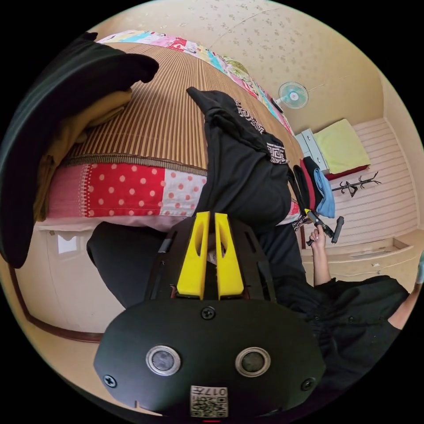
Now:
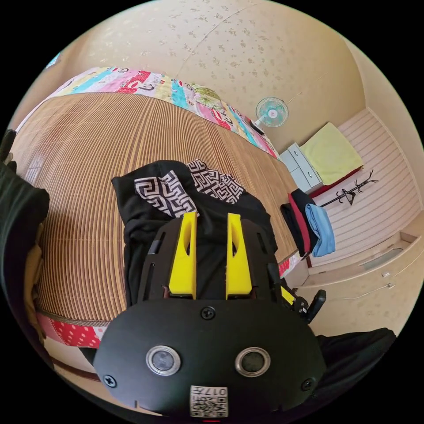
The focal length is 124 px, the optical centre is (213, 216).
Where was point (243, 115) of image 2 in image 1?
[266, 92]
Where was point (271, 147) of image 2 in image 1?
[288, 125]
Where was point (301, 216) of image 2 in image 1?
[309, 178]
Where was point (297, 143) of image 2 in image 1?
[312, 130]
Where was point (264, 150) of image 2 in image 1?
[282, 124]
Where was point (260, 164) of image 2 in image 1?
[280, 131]
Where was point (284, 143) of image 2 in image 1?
[299, 126]
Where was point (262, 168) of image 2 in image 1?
[280, 135]
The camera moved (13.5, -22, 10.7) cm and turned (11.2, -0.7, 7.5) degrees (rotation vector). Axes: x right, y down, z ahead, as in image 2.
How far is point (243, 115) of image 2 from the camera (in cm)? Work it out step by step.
Same point in image 1: (266, 92)
Lens distortion: too large to triangulate
Estimated depth ≈ 138.6 cm
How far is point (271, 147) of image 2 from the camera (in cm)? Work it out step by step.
Same point in image 1: (288, 125)
Lens distortion: too large to triangulate
Estimated depth ≈ 130.1 cm
